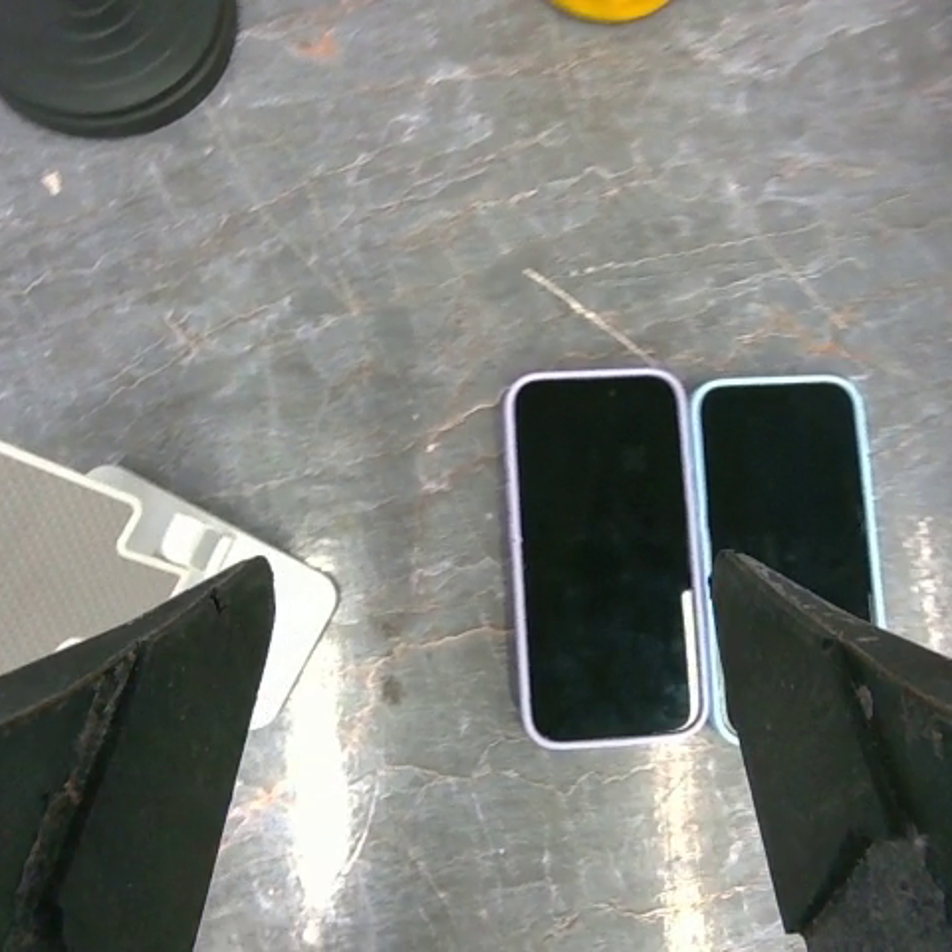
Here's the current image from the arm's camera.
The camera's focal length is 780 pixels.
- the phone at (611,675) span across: 74 millimetres
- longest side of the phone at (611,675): 150 millimetres
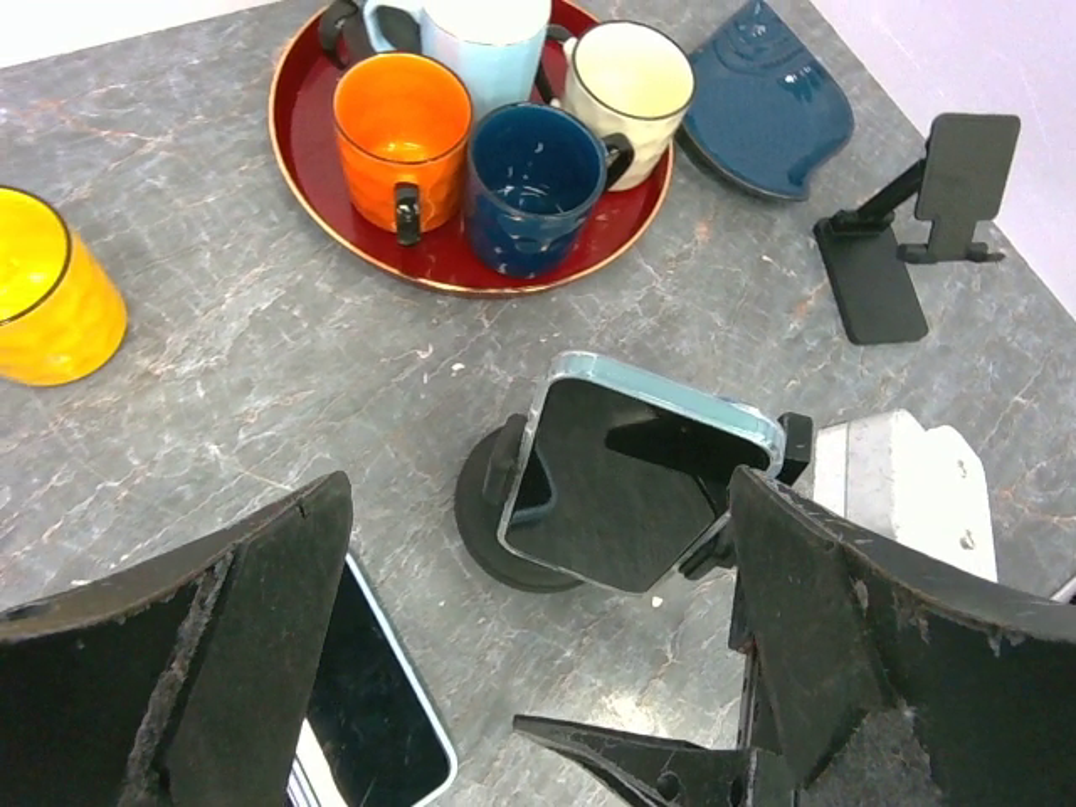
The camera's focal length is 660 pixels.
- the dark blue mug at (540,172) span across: 88 millimetres
